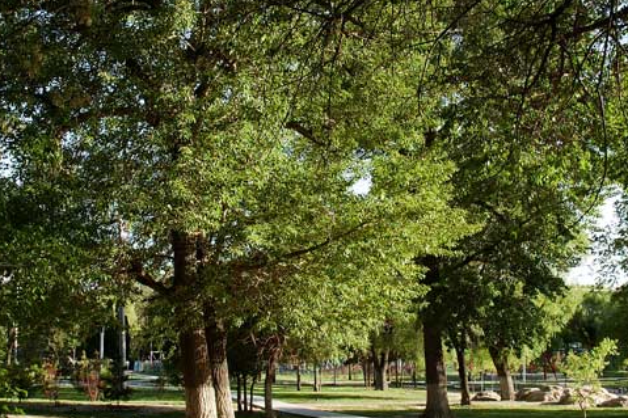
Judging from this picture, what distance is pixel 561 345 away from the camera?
76781mm

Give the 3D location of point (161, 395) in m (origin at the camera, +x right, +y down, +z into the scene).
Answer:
(-7.30, 8.99, 44.15)

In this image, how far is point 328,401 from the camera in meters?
42.5

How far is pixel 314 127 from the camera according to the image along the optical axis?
18301mm

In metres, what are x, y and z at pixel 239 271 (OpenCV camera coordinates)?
(-1.51, 1.29, 18.62)

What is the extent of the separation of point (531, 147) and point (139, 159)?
792 centimetres

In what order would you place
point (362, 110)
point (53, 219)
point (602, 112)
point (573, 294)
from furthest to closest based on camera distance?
1. point (573, 294)
2. point (362, 110)
3. point (53, 219)
4. point (602, 112)

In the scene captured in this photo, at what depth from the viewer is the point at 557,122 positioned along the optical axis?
930 centimetres

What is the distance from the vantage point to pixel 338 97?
50.5ft

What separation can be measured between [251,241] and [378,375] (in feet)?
148

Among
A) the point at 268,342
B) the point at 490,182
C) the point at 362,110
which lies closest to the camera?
the point at 490,182

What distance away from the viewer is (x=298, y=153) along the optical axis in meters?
18.9

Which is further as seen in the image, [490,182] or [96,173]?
[96,173]

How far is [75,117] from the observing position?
605 inches

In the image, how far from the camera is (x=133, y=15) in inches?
607

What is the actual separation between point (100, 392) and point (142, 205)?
24.5 metres

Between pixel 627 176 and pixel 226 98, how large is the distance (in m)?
8.60

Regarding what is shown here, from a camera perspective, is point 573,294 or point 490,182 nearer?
point 490,182

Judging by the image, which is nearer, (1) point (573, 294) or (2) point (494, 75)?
(2) point (494, 75)

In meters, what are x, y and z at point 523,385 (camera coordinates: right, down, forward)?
(14.32, 12.08, 61.16)

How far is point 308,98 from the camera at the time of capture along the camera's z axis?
9.12m

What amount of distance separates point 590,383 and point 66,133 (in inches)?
661

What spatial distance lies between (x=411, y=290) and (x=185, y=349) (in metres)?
5.77
